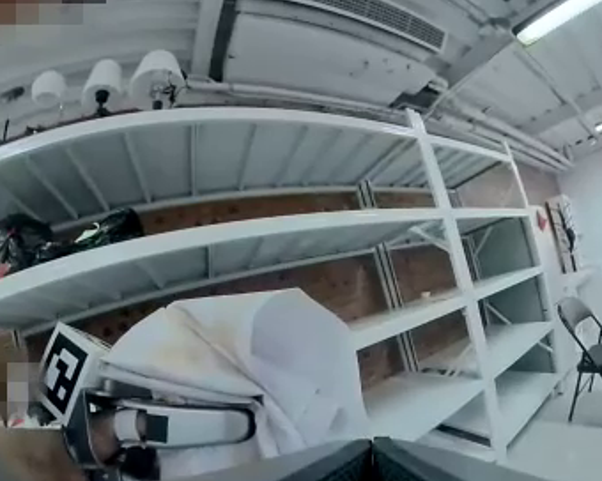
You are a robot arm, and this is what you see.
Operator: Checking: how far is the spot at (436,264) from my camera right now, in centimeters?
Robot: about 184.1 cm
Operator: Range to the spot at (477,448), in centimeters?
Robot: about 89.7 cm
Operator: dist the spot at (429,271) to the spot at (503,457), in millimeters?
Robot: about 1328 mm
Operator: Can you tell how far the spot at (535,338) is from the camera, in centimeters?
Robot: about 114.8 cm
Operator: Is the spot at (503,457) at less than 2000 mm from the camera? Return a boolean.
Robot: true
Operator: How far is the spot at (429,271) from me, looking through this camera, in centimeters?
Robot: about 180.1 cm
